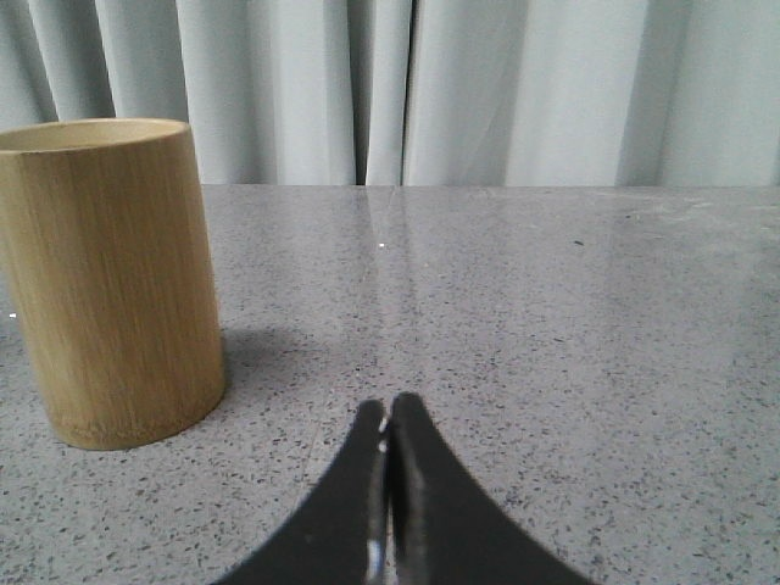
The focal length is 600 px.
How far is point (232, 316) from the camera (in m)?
0.376
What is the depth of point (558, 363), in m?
0.317
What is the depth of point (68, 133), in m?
0.275
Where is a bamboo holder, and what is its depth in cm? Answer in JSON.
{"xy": [106, 261], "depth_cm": 22.7}
